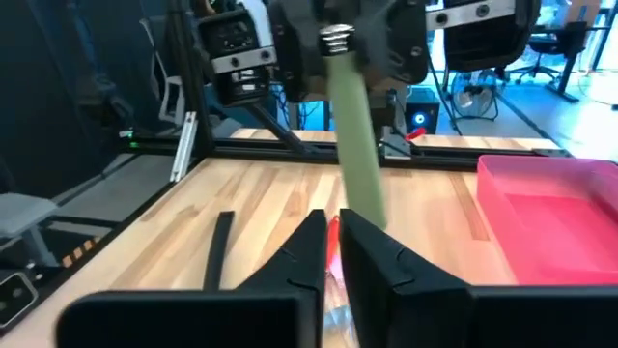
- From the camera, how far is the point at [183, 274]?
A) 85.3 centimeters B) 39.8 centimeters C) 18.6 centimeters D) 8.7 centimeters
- B
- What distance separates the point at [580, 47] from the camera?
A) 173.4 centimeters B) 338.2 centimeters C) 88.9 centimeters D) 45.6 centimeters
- B
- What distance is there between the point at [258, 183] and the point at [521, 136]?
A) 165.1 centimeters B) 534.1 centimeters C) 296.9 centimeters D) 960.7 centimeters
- C
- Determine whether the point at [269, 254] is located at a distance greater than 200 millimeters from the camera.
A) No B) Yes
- B
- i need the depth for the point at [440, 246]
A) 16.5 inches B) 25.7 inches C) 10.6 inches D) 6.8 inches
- A
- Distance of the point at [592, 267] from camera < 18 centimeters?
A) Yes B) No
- B
